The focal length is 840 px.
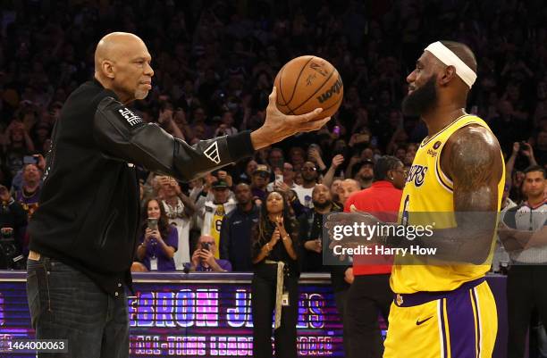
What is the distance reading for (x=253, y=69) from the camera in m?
14.0

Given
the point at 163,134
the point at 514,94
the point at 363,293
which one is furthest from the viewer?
the point at 514,94

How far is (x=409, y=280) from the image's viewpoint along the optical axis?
12.2 feet

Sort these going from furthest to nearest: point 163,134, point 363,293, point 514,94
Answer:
point 514,94
point 363,293
point 163,134

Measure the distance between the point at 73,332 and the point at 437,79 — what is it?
6.53ft

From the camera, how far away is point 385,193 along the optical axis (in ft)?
23.2

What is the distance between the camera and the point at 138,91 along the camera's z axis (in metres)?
3.62

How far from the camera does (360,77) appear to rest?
14000 mm

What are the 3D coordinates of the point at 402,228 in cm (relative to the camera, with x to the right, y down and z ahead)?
(58, 22, 376)

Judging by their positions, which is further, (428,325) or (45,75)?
(45,75)

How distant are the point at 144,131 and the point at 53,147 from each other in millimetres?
519

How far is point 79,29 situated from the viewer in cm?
1452

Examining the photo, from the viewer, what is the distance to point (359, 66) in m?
14.1

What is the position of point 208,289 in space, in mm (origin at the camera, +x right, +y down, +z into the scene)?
(-608, 1040, 7852)

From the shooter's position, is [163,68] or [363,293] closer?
[363,293]

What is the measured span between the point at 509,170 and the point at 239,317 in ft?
15.6

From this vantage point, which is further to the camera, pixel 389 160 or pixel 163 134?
pixel 389 160

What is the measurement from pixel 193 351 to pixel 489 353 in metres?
4.58

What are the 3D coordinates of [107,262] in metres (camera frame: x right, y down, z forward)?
(-0.68, 0.35, 3.45)

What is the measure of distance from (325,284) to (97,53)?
15.8 ft

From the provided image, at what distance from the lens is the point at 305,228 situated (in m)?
8.28

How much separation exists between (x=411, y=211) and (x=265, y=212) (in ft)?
14.2

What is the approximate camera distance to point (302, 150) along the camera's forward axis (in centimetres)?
1095
